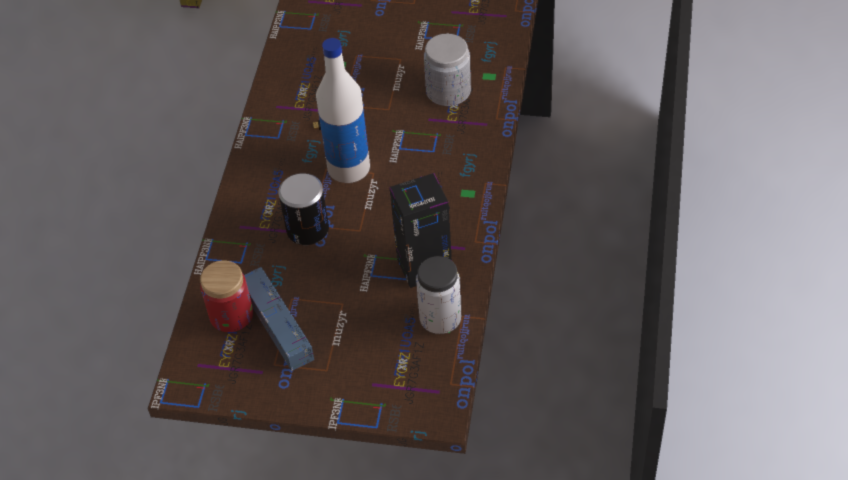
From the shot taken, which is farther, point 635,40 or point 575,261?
point 635,40

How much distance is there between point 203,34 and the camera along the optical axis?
3697 millimetres

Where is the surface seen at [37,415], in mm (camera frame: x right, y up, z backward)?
(-824, -374, -3000)

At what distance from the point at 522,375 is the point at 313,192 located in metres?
0.860

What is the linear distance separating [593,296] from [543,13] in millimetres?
651

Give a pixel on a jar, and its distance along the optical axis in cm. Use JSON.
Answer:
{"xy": [447, 70], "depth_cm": 251.0}

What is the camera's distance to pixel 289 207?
7.626 ft

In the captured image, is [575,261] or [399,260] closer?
[399,260]

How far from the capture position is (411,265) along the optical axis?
2.290 m

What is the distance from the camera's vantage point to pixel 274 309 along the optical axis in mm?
2275

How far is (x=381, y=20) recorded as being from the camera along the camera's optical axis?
2736 mm

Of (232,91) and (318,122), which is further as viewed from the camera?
(232,91)

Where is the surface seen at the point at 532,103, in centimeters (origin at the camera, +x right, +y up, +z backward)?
(26.4, 33.3, -342.6)

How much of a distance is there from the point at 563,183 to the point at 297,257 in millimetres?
1094

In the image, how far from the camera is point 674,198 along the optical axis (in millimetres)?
2191

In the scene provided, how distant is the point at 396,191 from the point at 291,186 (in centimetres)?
21.7

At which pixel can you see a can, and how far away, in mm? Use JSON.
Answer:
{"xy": [304, 209], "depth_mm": 2323}

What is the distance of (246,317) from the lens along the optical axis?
2287mm

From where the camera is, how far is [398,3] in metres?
2.764
